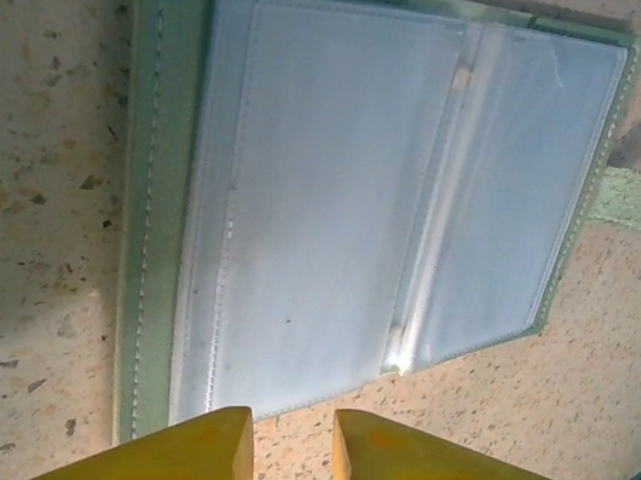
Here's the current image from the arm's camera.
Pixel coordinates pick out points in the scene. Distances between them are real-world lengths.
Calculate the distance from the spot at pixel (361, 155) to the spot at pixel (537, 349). Roughly 15 centimetres in a straight line.
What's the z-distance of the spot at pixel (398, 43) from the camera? Maybe 11 centimetres.
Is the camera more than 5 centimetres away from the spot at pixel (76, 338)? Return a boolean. true
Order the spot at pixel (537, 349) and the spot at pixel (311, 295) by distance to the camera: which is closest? The spot at pixel (311, 295) is in front.
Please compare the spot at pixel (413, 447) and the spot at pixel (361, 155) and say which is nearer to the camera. I'd say the spot at pixel (413, 447).
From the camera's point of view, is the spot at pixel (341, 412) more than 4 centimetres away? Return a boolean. true
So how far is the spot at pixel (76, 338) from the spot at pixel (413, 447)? roughly 7 centimetres
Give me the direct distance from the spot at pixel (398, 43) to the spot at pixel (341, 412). The distance is about 7 centimetres.
